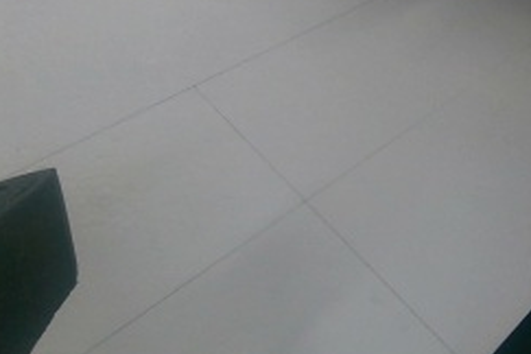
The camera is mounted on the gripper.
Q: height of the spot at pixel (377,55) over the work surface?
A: about 0.0 cm
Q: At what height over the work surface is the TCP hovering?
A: about 10.4 cm
